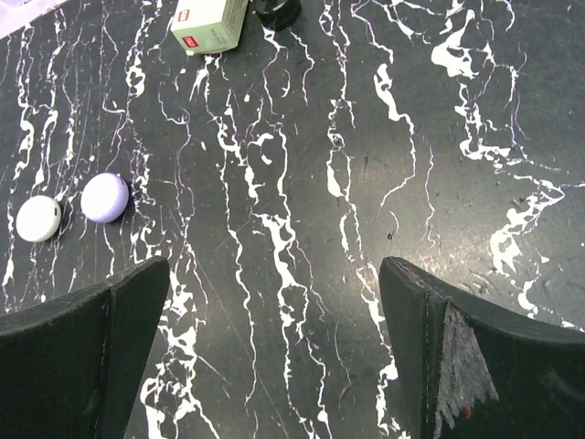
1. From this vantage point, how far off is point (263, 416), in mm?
257 millimetres
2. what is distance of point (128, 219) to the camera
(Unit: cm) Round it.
35 centimetres
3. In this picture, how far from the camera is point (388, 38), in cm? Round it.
29 centimetres
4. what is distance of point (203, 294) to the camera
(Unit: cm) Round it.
30 centimetres
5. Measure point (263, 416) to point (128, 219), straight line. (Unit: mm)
218 millimetres
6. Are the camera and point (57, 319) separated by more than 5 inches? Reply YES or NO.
NO
